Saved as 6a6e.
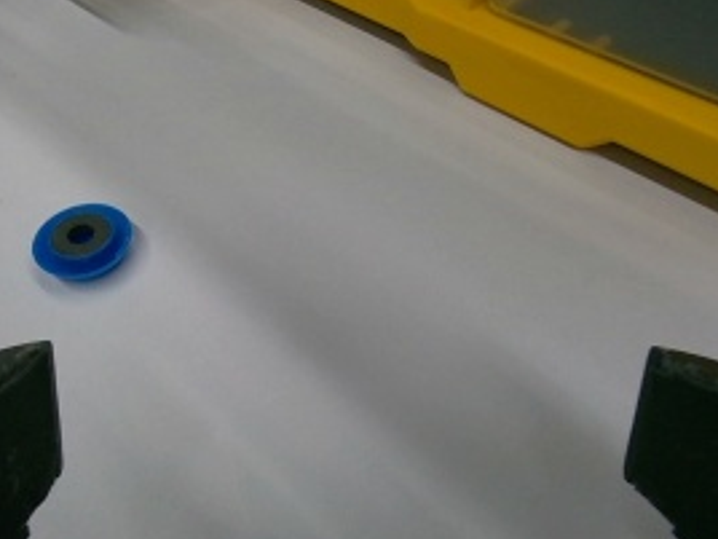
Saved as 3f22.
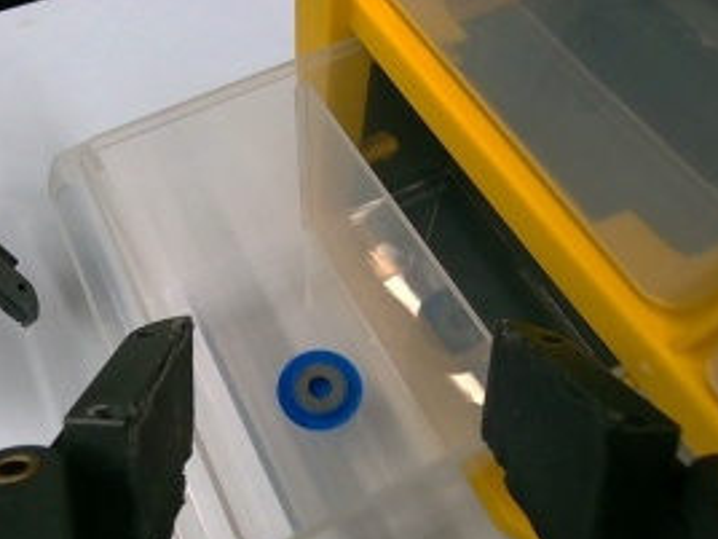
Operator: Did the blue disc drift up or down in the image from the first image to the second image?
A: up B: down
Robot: B
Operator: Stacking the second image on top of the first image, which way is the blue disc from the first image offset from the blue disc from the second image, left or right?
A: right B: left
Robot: B
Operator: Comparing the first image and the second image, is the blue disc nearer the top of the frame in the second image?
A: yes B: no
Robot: B
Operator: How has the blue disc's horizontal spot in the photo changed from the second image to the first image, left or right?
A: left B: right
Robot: A
